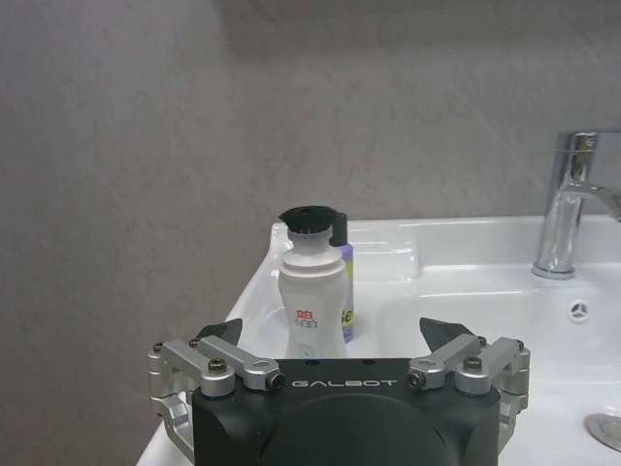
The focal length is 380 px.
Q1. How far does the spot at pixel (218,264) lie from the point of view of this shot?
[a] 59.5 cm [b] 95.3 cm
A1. [a] 59.5 cm

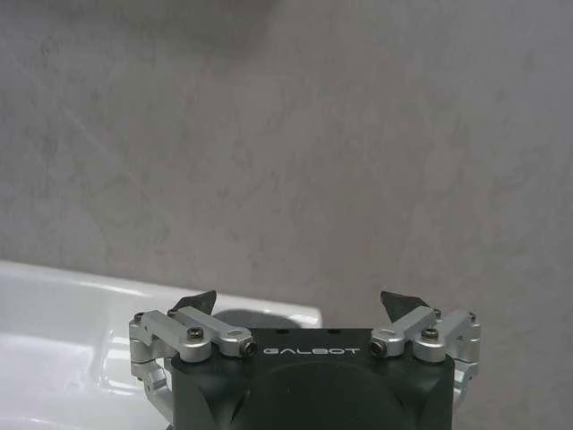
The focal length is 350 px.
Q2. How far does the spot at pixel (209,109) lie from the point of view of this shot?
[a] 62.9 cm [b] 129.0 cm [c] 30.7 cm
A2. [c] 30.7 cm

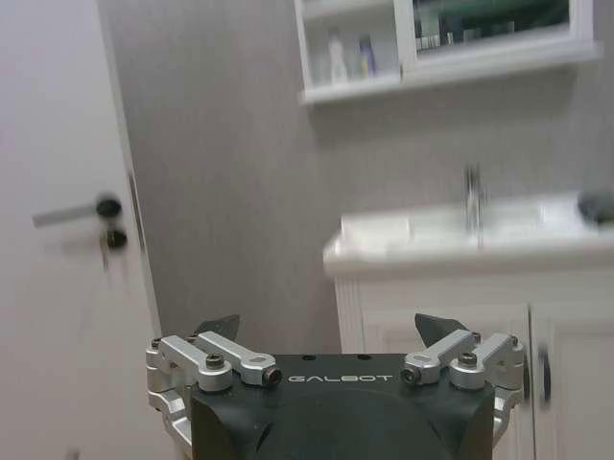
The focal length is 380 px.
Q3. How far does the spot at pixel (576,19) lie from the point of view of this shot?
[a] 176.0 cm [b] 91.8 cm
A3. [b] 91.8 cm

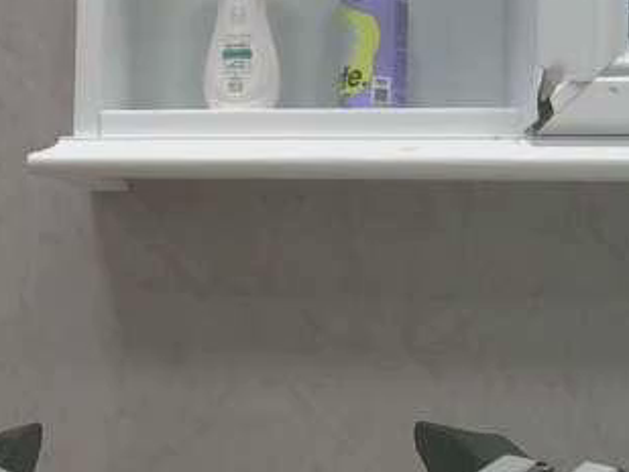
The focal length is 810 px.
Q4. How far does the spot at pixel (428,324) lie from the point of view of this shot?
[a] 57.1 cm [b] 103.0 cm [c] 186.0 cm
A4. [a] 57.1 cm

